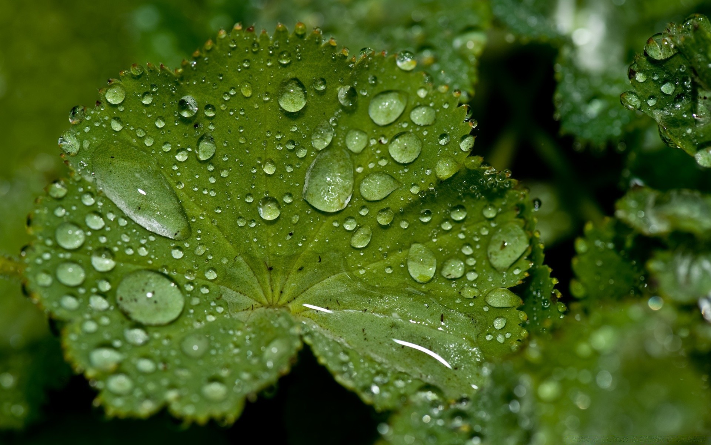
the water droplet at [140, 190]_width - 0.6 cm.
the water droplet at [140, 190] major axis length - 1.4 cm.
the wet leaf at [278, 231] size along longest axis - 5.6 cm.
